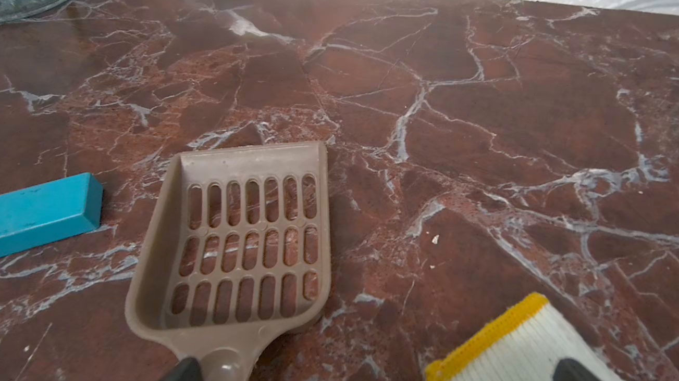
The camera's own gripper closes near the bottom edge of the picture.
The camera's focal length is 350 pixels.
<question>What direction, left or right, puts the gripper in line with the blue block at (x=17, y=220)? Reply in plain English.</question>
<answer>With respect to the fingers, the blue block at (x=17, y=220) is located on the left.</answer>
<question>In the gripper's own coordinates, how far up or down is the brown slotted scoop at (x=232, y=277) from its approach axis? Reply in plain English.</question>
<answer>The up/down offset of the brown slotted scoop at (x=232, y=277) from the tool axis, in the tool frame, is 3.8 cm down.</answer>
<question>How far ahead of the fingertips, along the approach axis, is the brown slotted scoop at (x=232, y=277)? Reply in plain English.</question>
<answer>Along the tool axis, the brown slotted scoop at (x=232, y=277) sits beyond the tool tip by 7.6 cm.</answer>
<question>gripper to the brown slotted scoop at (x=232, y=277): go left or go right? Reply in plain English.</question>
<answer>The side of the gripper that the brown slotted scoop at (x=232, y=277) is on is the left.</answer>
